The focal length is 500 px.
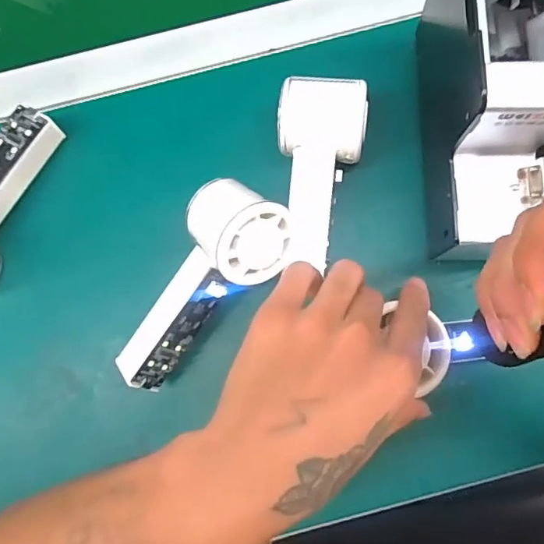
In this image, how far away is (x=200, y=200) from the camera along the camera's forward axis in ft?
1.109

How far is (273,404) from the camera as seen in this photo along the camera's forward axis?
0.222 m

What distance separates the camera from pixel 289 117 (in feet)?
1.089

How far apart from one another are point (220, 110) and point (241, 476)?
11.69 inches

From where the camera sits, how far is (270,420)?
0.720 feet

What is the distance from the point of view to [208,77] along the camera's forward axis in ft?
1.311

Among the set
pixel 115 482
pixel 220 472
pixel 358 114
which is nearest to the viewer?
pixel 220 472

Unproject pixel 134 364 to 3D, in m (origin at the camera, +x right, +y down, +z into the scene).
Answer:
(-0.089, 0.059, 0.342)

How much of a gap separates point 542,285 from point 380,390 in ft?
0.280

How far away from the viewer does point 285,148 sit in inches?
13.52

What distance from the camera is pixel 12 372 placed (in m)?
0.388

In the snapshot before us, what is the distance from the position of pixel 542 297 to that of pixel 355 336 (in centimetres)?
8.6

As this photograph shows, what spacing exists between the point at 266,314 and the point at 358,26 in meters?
0.255

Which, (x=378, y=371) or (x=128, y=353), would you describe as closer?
(x=378, y=371)

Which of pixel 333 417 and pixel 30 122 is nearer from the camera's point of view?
pixel 333 417

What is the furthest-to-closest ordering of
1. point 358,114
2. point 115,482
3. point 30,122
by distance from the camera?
point 30,122 → point 358,114 → point 115,482

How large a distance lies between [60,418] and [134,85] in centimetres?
25.7

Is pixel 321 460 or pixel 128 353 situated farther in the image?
pixel 128 353

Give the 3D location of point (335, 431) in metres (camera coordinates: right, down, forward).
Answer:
(0.028, 0.067, 0.219)

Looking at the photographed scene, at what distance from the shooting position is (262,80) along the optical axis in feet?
1.315

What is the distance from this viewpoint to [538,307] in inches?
6.75

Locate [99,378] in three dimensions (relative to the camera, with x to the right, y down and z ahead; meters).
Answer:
(-0.121, 0.074, 0.374)

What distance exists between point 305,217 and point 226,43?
6.61 inches
